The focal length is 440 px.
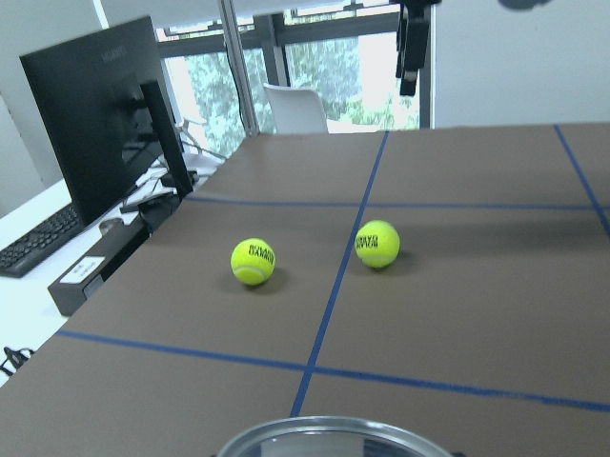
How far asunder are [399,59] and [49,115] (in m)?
0.591

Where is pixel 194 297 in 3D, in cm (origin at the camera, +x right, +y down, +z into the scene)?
(-17.1, 10.4, 68.6)

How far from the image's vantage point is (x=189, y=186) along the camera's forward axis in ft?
3.586

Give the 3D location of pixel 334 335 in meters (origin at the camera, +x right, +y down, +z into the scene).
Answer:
(0.038, 0.138, 0.578)

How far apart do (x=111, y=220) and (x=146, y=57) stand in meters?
0.409

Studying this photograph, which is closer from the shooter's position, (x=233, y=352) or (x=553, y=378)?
(x=553, y=378)

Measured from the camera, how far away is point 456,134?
1.091m

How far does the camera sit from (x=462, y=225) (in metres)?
0.756

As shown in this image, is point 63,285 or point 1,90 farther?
point 1,90

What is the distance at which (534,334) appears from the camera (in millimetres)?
536

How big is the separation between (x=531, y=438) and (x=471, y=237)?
0.356 m

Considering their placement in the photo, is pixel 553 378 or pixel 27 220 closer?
pixel 553 378

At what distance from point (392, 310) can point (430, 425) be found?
0.175m

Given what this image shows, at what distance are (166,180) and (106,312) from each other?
23.99 inches

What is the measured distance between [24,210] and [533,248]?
1327mm

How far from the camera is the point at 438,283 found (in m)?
0.639

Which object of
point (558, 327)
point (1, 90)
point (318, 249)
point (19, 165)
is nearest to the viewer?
point (558, 327)

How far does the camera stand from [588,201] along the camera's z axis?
766 millimetres

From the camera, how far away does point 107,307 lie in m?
0.691

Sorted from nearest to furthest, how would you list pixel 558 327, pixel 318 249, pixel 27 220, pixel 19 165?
pixel 558 327
pixel 318 249
pixel 27 220
pixel 19 165

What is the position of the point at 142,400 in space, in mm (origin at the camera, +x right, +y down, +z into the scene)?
(-195, 204, 529)

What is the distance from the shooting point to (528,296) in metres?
0.593

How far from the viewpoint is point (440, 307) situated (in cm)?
59.5
